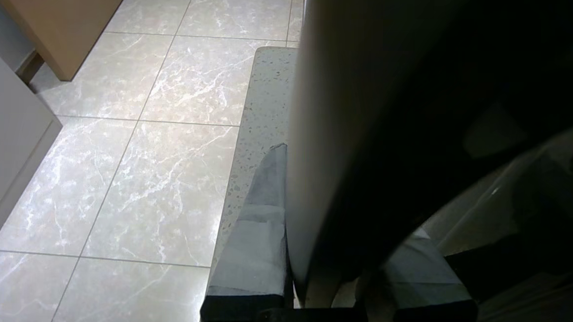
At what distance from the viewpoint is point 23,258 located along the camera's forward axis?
105.0cm

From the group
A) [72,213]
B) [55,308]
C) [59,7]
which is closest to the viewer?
[55,308]

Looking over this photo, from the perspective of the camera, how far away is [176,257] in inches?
41.53

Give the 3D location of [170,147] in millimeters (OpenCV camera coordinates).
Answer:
(-477, -55, 1317)

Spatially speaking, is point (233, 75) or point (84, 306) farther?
point (233, 75)

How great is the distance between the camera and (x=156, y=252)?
1.064 meters

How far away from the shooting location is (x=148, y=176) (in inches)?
48.63

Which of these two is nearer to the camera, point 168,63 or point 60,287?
point 60,287

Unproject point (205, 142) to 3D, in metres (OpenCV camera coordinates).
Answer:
(-0.338, -0.078, 1.333)

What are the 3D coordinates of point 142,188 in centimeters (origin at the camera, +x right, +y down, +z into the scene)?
(-54.5, 10.4, 120.6)

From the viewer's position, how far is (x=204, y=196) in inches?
46.69

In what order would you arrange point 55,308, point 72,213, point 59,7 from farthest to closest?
1. point 59,7
2. point 72,213
3. point 55,308

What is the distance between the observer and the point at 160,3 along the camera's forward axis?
1.943 meters

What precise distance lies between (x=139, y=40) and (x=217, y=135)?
0.836m

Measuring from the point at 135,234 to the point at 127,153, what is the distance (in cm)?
37.2

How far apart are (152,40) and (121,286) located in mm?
1289

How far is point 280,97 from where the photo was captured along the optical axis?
30.7 cm

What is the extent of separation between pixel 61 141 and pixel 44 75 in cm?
47.8

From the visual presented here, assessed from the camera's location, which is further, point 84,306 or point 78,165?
point 78,165

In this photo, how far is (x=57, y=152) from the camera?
1302 millimetres

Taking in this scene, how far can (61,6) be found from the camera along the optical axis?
1.455 meters

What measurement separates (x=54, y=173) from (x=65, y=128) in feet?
0.754

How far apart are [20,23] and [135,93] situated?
47.4 cm
